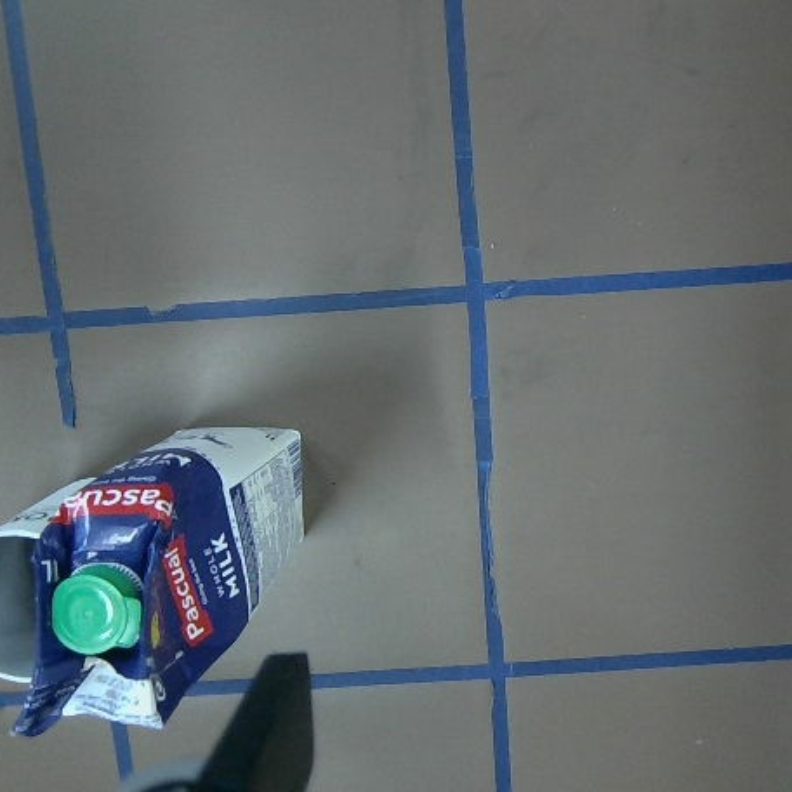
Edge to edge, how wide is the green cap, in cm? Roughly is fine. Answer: approx. 3 cm
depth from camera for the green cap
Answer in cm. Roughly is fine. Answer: approx. 29 cm
